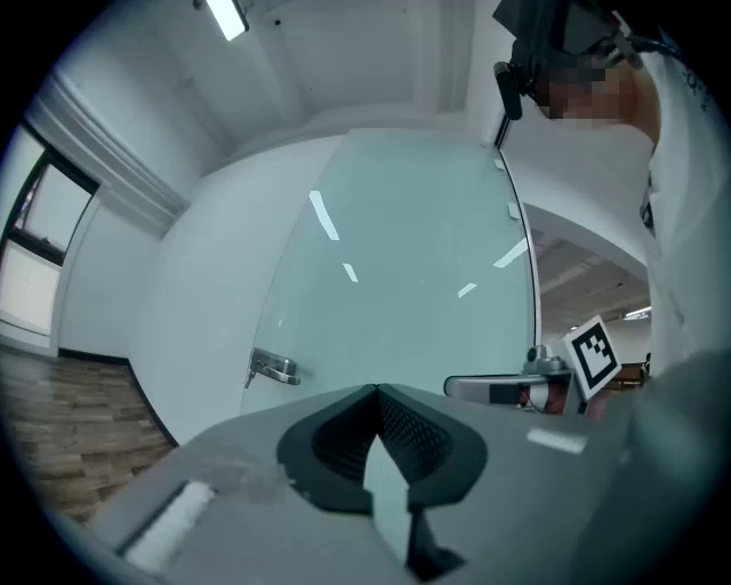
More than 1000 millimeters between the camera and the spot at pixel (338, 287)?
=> No
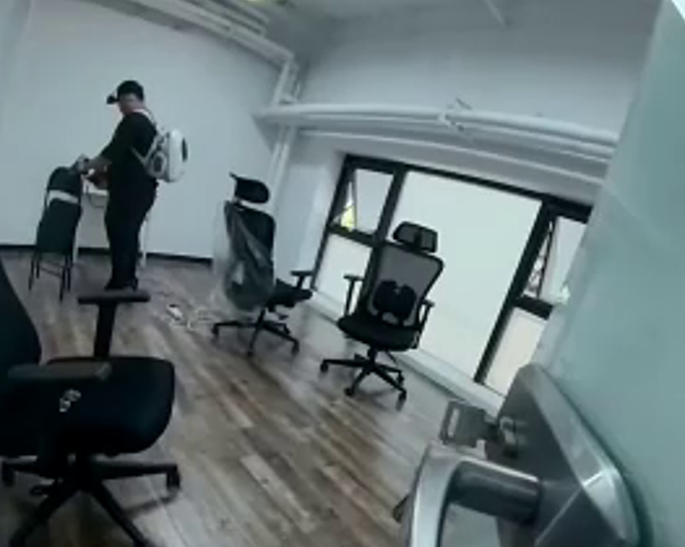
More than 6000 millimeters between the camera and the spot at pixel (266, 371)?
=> No
